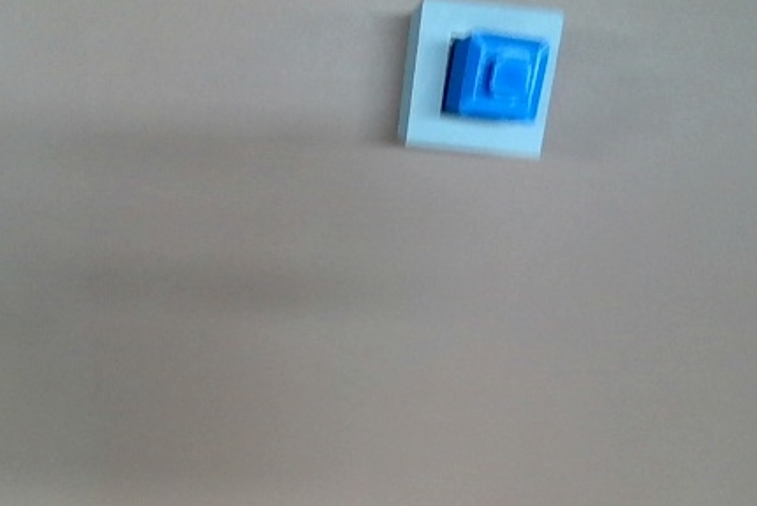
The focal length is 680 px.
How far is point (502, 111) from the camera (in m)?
0.392
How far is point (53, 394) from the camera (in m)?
0.578
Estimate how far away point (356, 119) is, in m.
0.519
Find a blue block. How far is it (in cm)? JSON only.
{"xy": [479, 67], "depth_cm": 38.0}
